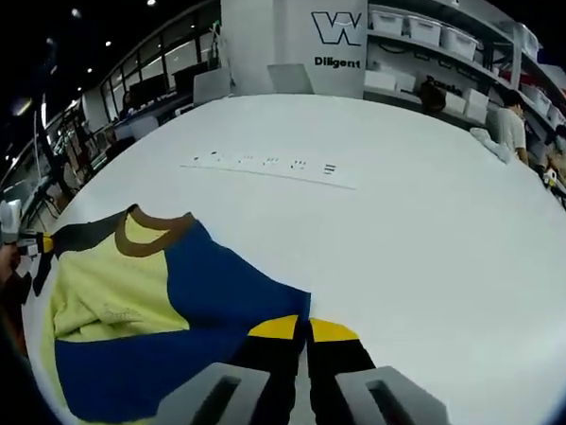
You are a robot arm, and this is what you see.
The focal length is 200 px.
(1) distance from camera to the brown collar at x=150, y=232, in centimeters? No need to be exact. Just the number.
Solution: 19
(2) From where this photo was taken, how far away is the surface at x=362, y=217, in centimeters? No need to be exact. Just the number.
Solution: 19
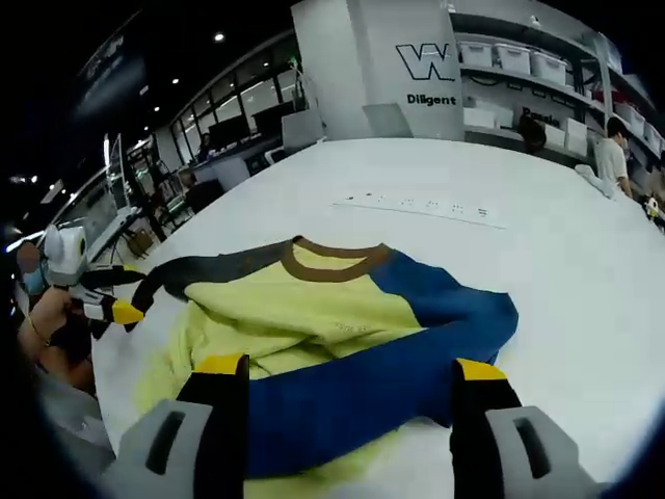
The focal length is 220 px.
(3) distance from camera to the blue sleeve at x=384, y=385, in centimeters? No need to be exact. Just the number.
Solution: 12
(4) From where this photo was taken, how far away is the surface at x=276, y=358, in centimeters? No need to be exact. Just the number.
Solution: 16
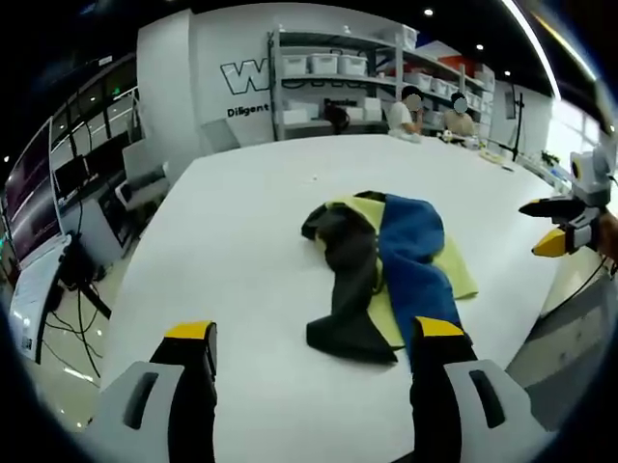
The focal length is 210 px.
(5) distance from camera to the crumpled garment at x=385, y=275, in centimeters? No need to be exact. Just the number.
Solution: 25
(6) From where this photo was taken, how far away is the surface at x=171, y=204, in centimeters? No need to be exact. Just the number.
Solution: 51
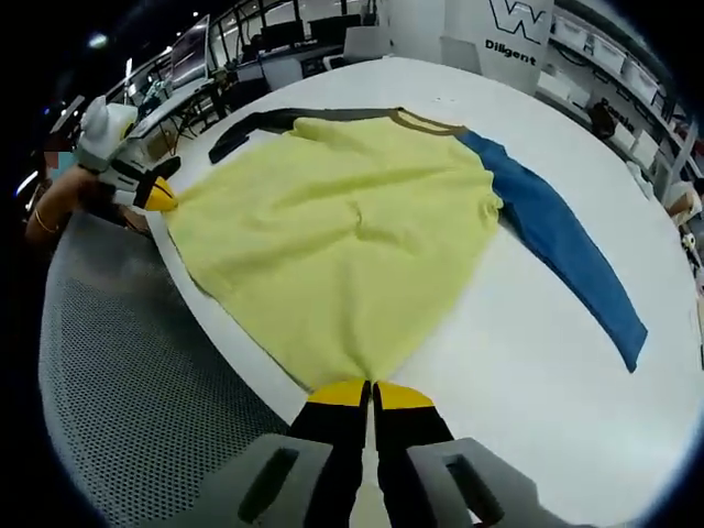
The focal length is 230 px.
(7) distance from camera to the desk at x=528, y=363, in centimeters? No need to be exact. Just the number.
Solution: 15
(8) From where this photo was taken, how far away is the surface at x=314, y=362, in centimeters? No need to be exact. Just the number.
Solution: 15
